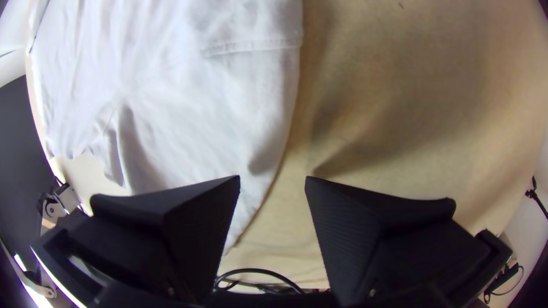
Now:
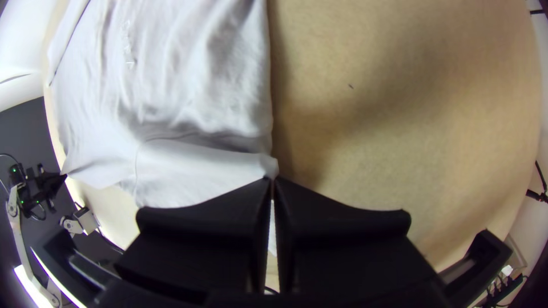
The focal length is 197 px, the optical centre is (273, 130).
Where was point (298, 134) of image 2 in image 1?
[337, 56]
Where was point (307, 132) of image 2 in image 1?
[349, 54]
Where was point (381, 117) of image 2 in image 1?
[432, 48]
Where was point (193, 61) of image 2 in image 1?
out of view
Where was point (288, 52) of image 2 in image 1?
out of view
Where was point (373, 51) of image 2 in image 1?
out of view
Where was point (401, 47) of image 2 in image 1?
out of view
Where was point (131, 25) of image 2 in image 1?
out of view
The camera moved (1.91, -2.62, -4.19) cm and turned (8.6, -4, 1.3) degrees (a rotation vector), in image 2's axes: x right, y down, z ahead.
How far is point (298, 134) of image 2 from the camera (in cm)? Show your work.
In image 1: (337, 56)
Lens distortion: too large to triangulate
Estimated depth ≈ 13.0 cm
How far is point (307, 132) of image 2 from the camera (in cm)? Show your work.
In image 1: (349, 54)
Lens distortion: too large to triangulate
Estimated depth ≈ 12.8 cm
